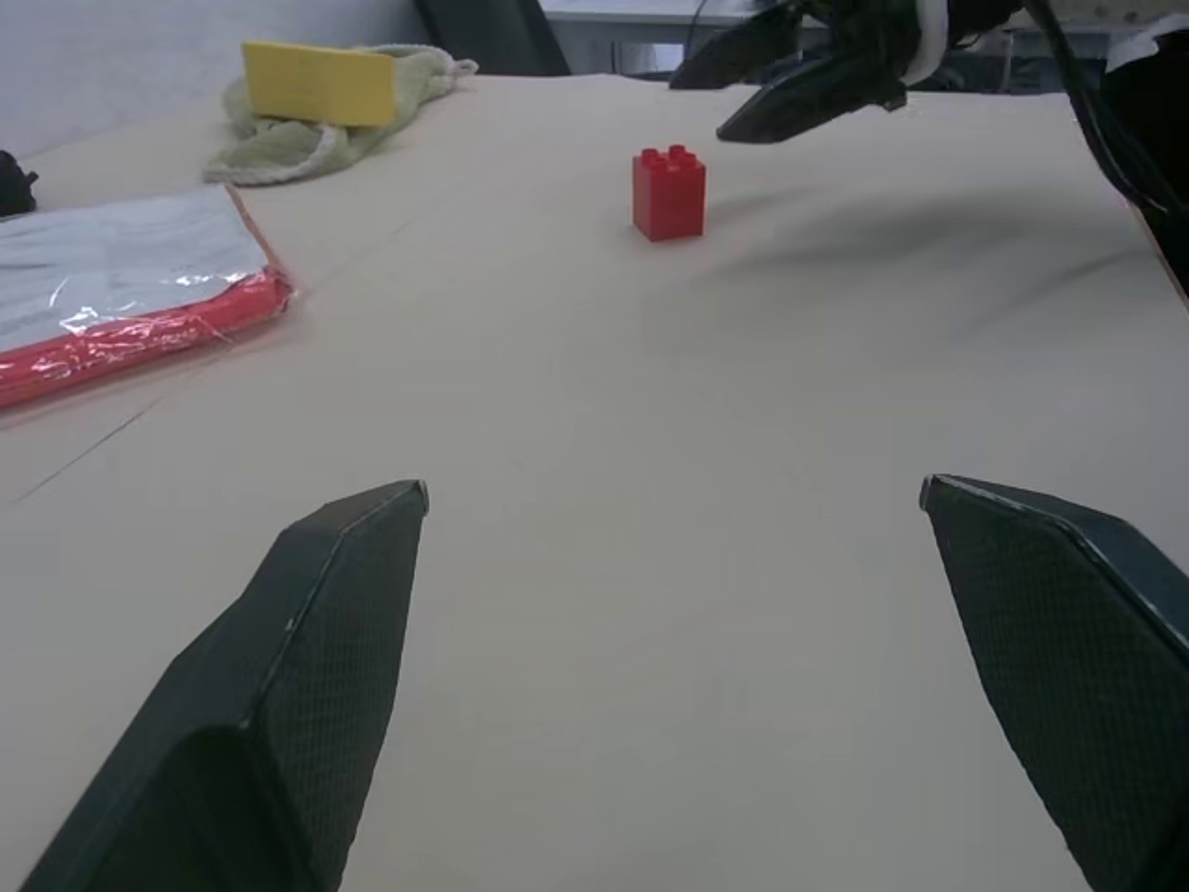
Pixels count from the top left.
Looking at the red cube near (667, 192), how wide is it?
1.6 in.
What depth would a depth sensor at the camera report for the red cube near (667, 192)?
15.2 in.
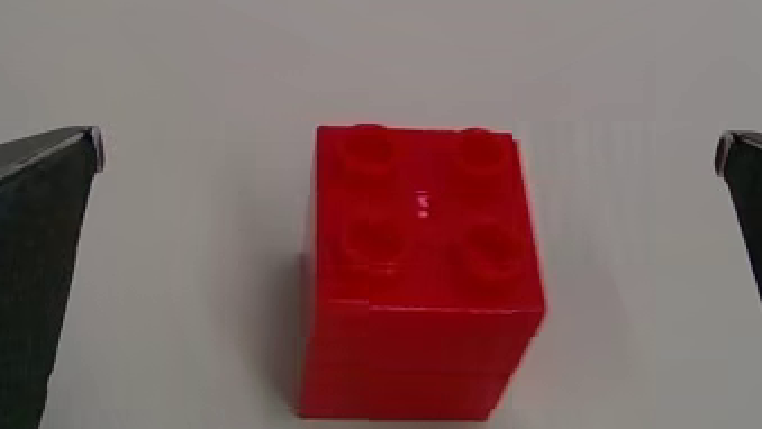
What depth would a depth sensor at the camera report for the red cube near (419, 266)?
4.9 in.
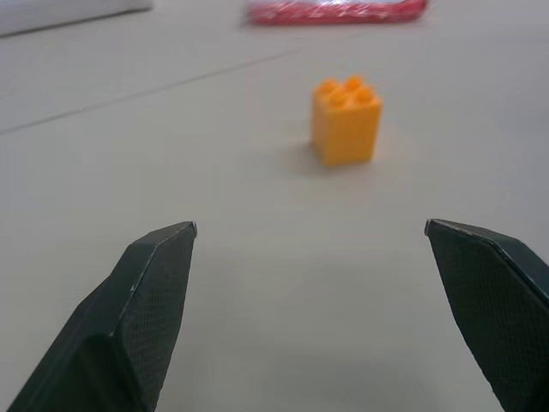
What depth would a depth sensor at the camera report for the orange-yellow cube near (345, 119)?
6.8 in.
